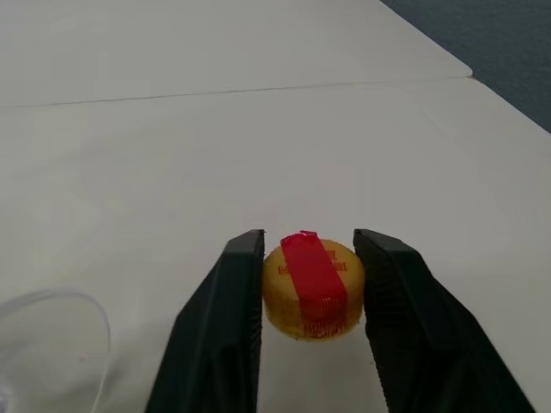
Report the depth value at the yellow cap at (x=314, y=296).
About 7.6 cm
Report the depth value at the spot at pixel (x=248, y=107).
About 23.8 cm
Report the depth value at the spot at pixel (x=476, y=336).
About 6.1 cm
